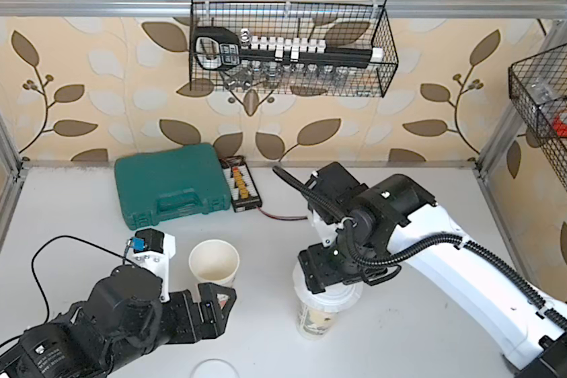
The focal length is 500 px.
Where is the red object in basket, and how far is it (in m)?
(559, 126), 0.828 m
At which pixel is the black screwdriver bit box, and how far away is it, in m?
(237, 164), 1.225 m
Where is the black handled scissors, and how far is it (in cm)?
(217, 47), 85.2 cm
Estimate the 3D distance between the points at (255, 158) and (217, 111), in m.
0.178
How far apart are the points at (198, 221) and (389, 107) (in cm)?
51.3
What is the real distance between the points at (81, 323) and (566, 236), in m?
0.990
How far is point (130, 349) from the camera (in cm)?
54.1
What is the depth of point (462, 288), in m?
0.507
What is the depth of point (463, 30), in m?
0.996
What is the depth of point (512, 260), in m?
1.060
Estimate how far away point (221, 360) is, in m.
0.910
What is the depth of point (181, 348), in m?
0.610
